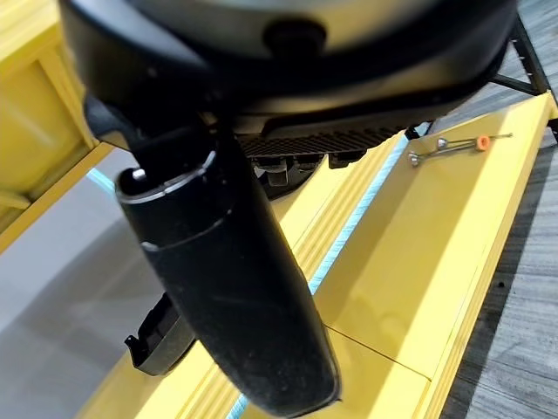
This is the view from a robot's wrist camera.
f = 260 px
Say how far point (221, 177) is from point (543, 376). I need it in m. 0.756 meters
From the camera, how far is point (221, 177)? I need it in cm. 6.3 centimeters
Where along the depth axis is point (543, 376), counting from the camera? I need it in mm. 498 millimeters
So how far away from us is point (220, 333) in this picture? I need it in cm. 7.4 centimeters
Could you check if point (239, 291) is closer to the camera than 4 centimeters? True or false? false
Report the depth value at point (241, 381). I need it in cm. 8.0 centimeters
